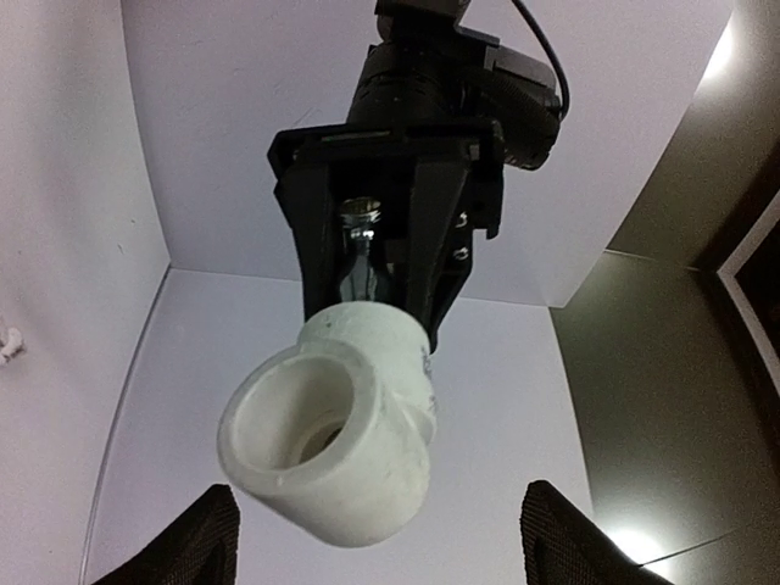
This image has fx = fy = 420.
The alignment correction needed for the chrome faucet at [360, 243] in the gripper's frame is 0.4 inches left and 1.5 inches up.
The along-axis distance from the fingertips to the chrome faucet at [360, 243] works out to 3.0 inches.
